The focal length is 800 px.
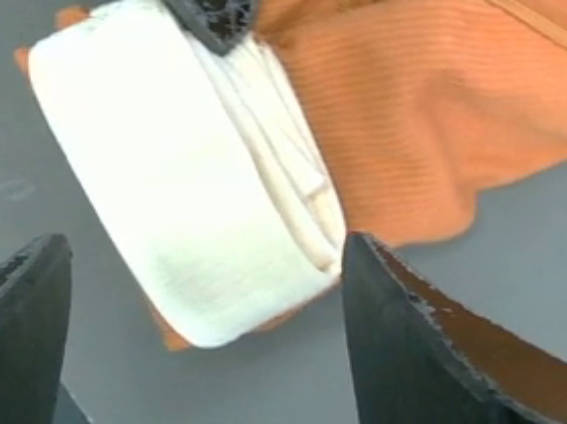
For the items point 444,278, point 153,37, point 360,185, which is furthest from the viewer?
point 444,278

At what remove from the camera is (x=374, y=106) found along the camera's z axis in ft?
0.605

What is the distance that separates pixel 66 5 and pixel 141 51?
0.042m

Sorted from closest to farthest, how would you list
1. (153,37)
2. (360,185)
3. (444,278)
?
(153,37), (360,185), (444,278)

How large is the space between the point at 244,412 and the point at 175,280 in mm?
52

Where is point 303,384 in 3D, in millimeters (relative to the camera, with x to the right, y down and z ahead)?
(5, 43, 207)

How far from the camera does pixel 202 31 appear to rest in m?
0.171

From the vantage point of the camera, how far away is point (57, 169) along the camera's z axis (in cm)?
19.3

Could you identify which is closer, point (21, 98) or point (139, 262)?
point (139, 262)

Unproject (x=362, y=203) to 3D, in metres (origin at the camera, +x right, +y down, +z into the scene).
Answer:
(0.018, -0.002, 0.190)

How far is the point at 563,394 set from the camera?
0.082 m

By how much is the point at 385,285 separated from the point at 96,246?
0.321 ft

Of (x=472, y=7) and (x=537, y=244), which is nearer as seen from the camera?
(x=472, y=7)

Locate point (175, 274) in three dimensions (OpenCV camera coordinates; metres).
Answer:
(-0.023, 0.013, 0.168)

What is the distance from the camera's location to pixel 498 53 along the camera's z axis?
0.608 ft

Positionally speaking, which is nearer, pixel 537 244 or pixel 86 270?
pixel 86 270

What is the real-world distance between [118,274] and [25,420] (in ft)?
0.278

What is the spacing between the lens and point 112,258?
7.74 inches

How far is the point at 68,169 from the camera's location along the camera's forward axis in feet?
0.635

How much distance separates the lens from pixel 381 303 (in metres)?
0.119

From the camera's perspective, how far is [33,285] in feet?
0.382

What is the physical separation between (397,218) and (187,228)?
53mm
